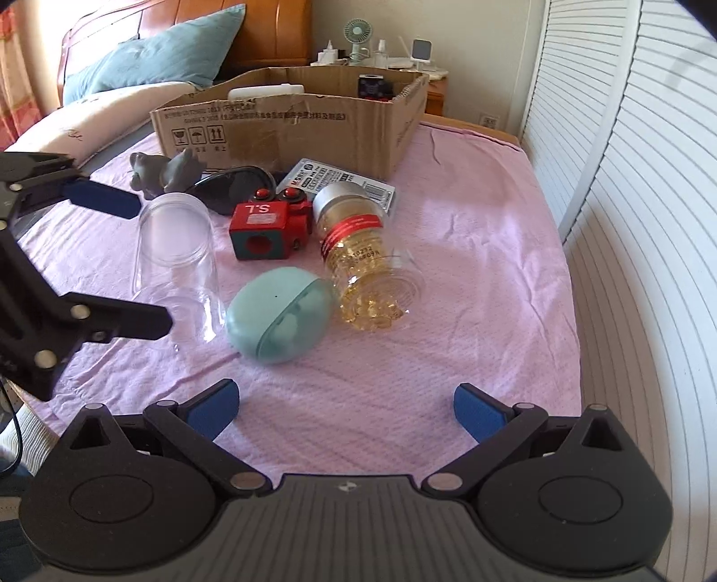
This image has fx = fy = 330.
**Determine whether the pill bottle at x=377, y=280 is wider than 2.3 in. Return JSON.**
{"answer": false}

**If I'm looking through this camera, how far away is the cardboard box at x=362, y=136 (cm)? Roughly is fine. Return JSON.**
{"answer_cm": 24}

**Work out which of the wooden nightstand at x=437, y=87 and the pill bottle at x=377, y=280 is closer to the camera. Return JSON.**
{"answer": "pill bottle"}

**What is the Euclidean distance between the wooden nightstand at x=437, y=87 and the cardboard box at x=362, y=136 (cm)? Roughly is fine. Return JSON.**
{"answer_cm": 86}

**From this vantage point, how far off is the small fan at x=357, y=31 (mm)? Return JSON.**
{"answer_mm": 853}

